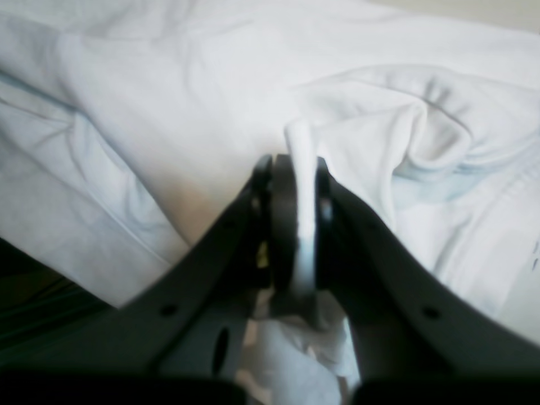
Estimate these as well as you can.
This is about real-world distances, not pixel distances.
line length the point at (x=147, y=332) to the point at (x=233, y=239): 3 cm.
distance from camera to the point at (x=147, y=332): 5 cm.
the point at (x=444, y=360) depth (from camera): 4 cm.
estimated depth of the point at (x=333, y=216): 9 cm.
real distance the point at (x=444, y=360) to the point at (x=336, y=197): 6 cm.
